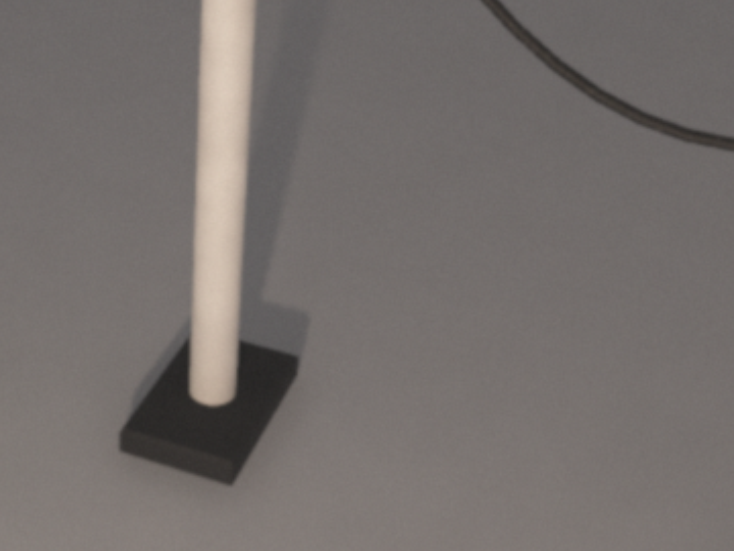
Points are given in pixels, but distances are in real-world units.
The spot at pixel (588,23) and the spot at pixel (231,64) sit about 0.615 m from each other.
Measured point to point, the spot at pixel (249,531) and the spot at pixel (384,372) are 0.137 m apart.
The spot at pixel (384,372) is at a depth of 0.715 m.
The spot at pixel (249,531) lies at roughly 0.609 m from the camera.
Measured point to point, the spot at pixel (229,160) and the spot at pixel (211,209) are 0.026 m apart.
The range from the camera to the spot at pixel (211,209) is 0.596 m.
